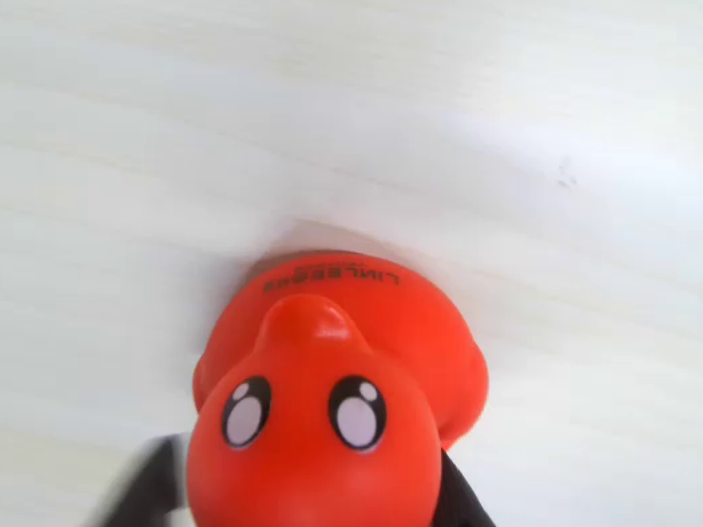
For this image, determine the depth of the spot at (154, 159). Use m. A rough figure will do. Digits only. 0.10
what is distance between the spot at (8, 170) and the spot at (431, 135)
Use m. A rough figure will do. Digits only. 0.10
Tell me the distance between the camera and the spot at (241, 234). Use m. A rough figure will do. Digits only. 0.11
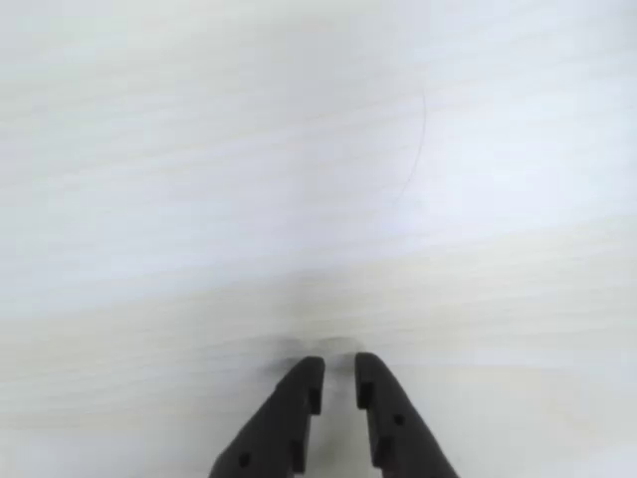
For this image, determine the depth of the spot at (333, 180). Use m. A rough figure will do. Digits only. 0.12
what is distance between the spot at (377, 220) and the spot at (23, 63)
Use m. A rough figure will do. Digits only. 0.15
Tell me the distance between the camera and the spot at (195, 275). Use m. A rough figure will do. Digits only. 0.13
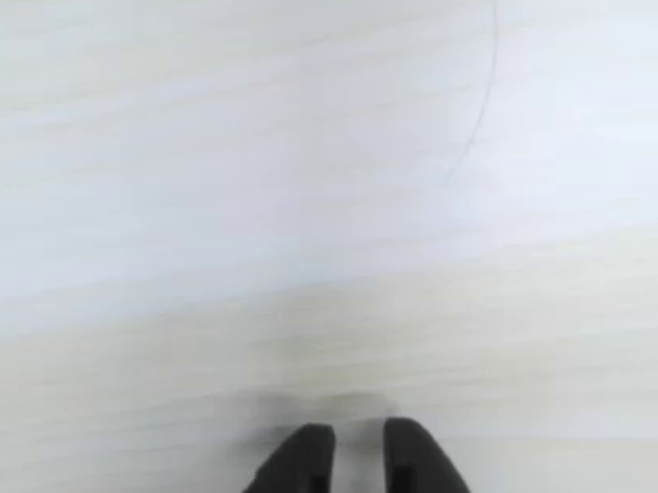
For this image, determine the depth of the spot at (146, 445). Use m. A rough figure will do. Digits only. 0.12
what is distance between the spot at (136, 95) and the spot at (160, 341)
Use m. A rough figure will do. Digits only. 0.06
Tell me the distance between the camera and the spot at (524, 277). Use m. A rough figure will do. Digits only. 0.12
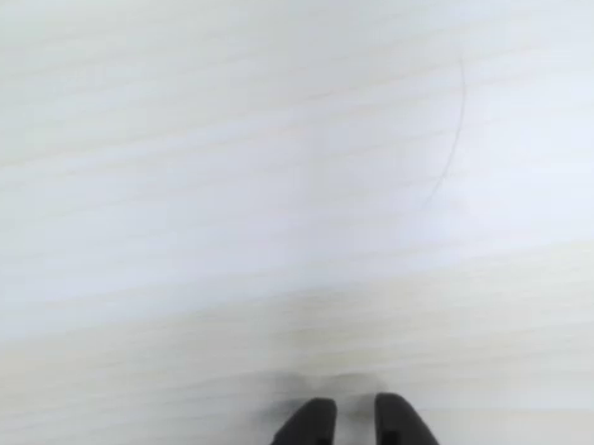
For this image, determine the depth of the spot at (266, 33). Use m. A rough figure will do. Digits only. 0.13
what is distance between the spot at (488, 197) and the spot at (77, 286)
Use m. A rough figure will do. Digits only. 0.12
Tell me the distance between the camera and the spot at (324, 273). Use m. A rough figure will do. Digits only. 0.12
